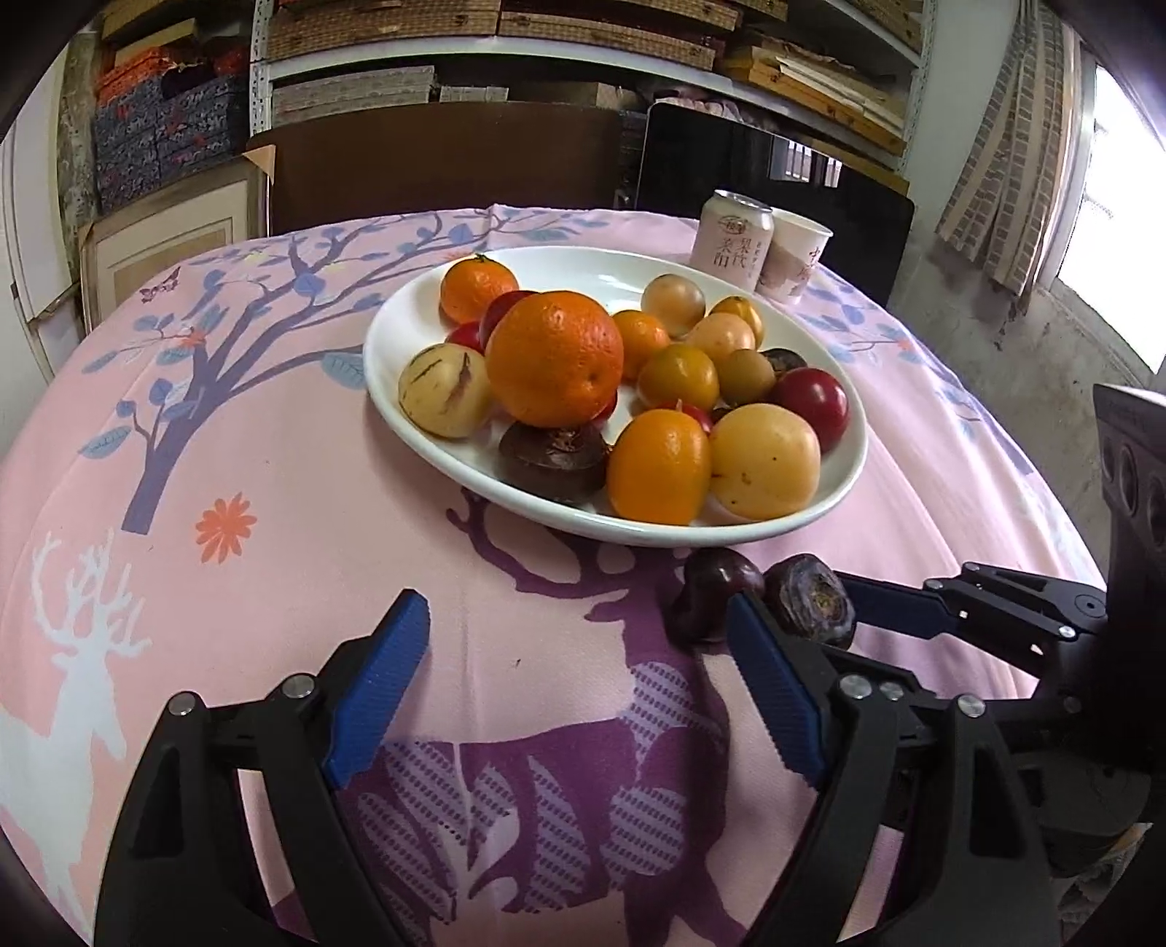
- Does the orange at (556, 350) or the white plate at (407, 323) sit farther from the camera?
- the white plate
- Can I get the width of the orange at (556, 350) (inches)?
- about 1.8 in
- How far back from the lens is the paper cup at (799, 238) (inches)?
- about 12.8 in
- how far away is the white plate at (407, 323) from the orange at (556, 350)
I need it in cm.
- about 12.3 cm
